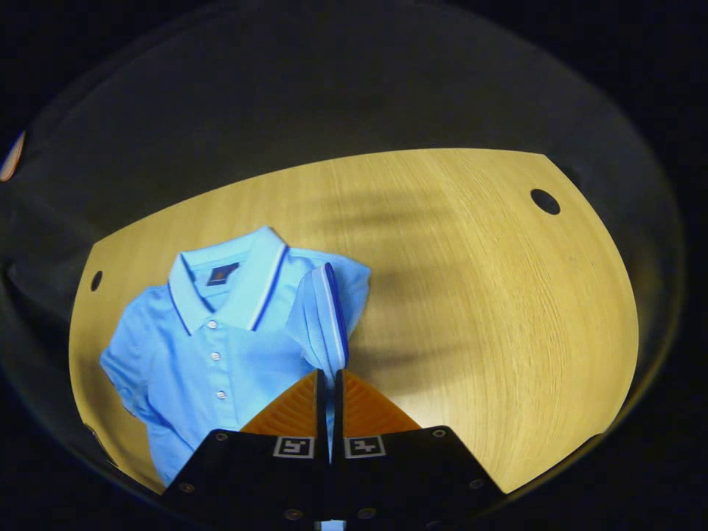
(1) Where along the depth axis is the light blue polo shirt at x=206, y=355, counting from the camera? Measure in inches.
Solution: Roughly 7.5 inches
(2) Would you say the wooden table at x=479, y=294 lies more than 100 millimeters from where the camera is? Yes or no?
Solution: Yes
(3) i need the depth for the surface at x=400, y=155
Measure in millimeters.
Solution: Roughly 335 millimeters
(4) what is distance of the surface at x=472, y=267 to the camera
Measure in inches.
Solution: Roughly 9.0 inches
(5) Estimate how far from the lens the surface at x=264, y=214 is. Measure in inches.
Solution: Roughly 11.7 inches
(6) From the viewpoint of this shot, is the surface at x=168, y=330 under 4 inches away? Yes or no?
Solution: No
